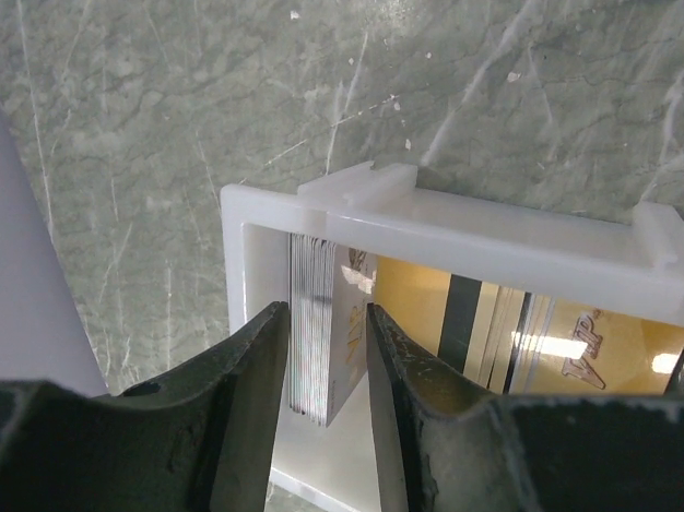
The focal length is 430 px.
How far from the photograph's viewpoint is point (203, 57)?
0.215m

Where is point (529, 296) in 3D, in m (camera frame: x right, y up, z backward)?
(0.074, -0.016, -0.168)

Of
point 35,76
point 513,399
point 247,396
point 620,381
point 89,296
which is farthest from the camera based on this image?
point 89,296

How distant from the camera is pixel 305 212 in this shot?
0.398 feet

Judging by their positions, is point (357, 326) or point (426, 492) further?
point (357, 326)

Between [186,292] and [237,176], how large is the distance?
9.7 cm

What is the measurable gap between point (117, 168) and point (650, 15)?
280 millimetres

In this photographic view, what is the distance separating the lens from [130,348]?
34.1cm

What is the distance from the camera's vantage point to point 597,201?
155mm

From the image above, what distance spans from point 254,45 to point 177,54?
0.050 m

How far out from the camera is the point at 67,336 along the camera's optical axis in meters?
0.371

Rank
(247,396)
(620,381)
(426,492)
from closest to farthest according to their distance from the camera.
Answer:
(426,492) → (247,396) → (620,381)

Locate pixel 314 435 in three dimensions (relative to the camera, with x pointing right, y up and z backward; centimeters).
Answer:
(-1.2, -7.4, -17.6)

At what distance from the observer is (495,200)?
172mm

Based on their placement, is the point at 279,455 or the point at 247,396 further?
the point at 279,455

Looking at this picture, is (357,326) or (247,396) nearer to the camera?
(247,396)

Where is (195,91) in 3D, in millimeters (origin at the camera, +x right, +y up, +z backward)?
(-77, 87, -224)

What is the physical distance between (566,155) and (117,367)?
1.203 ft

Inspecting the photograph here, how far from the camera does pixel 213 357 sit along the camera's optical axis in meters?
0.094

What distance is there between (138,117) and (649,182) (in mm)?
255

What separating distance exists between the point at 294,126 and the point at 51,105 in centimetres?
19.4

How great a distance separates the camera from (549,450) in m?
0.030

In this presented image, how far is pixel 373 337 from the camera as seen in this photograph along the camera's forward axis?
12.5 centimetres
